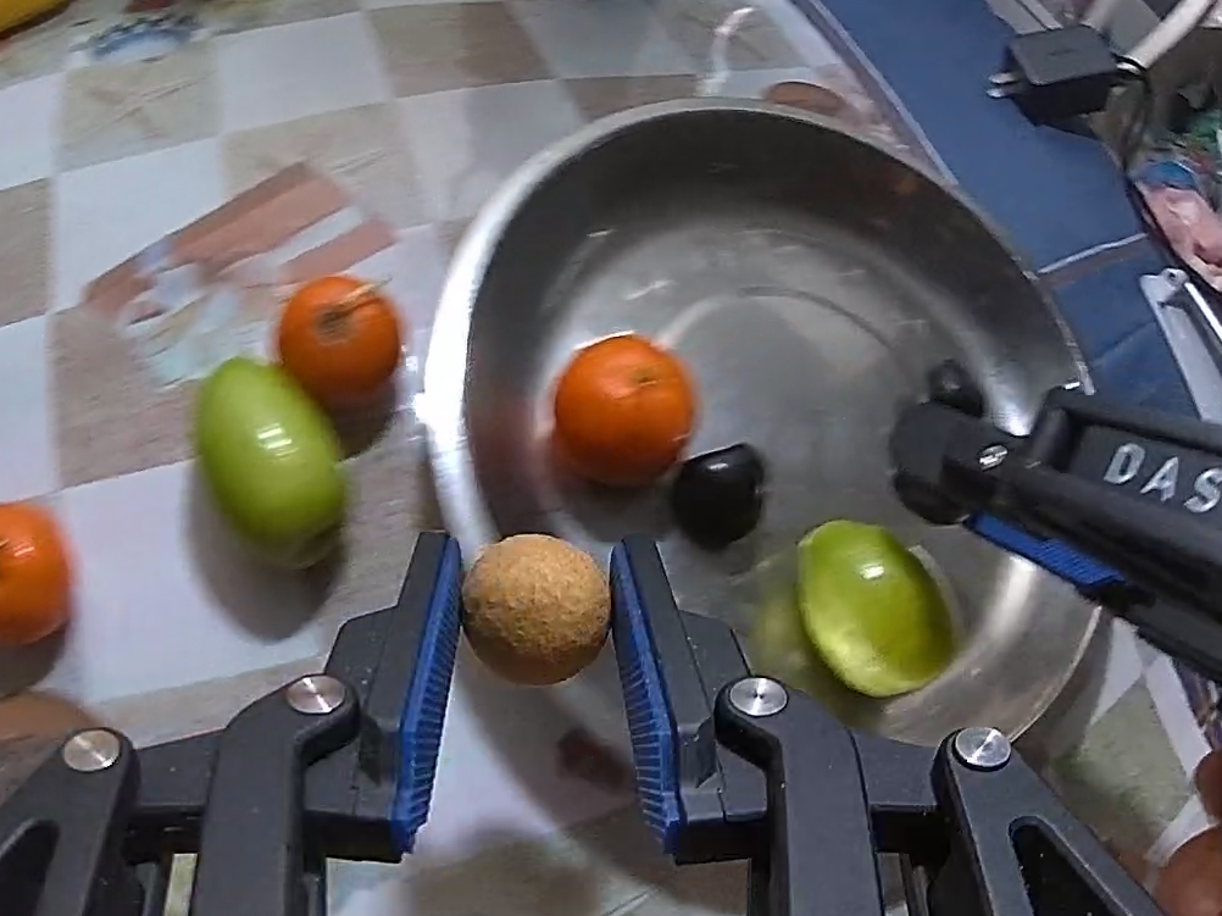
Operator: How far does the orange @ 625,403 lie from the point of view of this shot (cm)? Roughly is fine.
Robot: 18 cm.
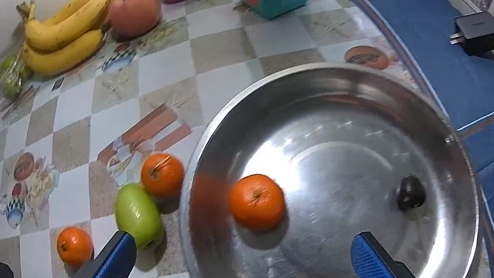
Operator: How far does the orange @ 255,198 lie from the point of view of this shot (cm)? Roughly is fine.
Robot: 17 cm.
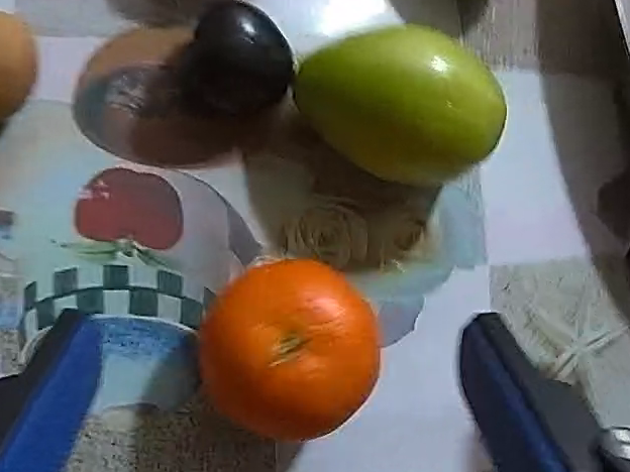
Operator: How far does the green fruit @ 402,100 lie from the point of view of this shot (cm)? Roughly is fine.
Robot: 14 cm.
